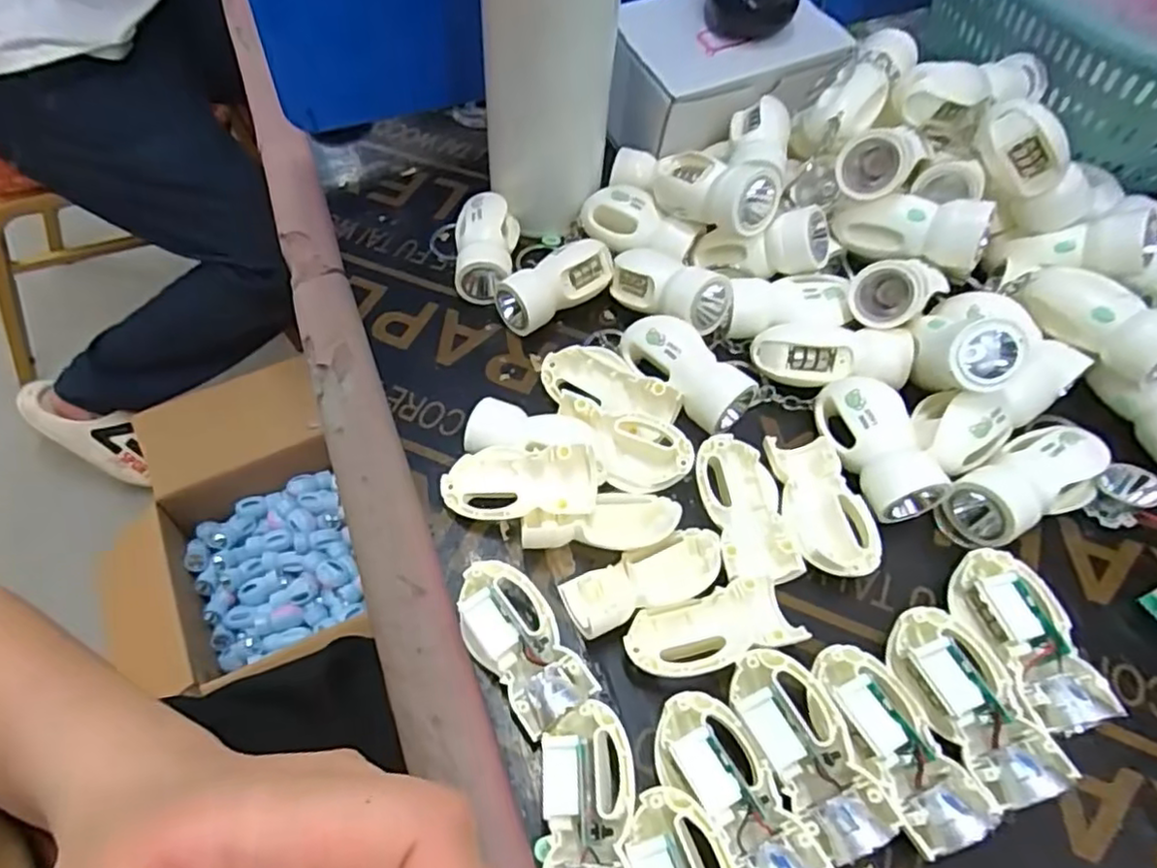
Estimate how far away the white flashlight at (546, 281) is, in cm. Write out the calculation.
Edge pixels: (499, 317), (609, 253)
True span ~ 6.7 cm
Span in pixels = sqrt((609 - 499)**2 + (317 - 253)**2) = 127 px
Focal length ~ 670 px
Depth = focal length * true span / span in pixels = 670 * 6.7 / 127 = 35.3 cm
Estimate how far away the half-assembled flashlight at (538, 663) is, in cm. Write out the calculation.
Edge pixels: (468, 568), (567, 713)
True span ~ 6.7 cm
Span in pixels = sqrt((567 - 468)**2 + (713 - 568)**2) = 176 px
Depth = focal length * true span / span in pixels = 670 * 6.7 / 176 = 25.5 cm
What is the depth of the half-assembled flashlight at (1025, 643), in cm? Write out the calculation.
Edge pixels: (963, 556), (1099, 725)
True span ~ 8.1 cm
Span in pixels = sqrt((1099 - 963)**2 + (725 - 556)**2) = 217 px
Depth = focal length * true span / span in pixels = 670 * 8.1 / 217 = 25.0 cm
